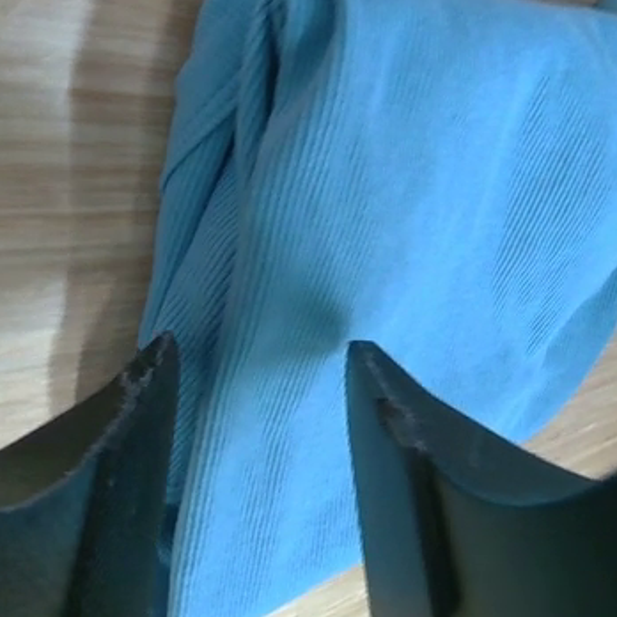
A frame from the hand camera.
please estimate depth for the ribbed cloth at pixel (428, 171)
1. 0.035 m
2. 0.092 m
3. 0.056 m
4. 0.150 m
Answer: 4
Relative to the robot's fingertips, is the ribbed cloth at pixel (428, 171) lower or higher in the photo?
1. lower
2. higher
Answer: 2
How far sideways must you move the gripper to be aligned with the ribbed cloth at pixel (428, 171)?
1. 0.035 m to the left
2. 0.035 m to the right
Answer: 2
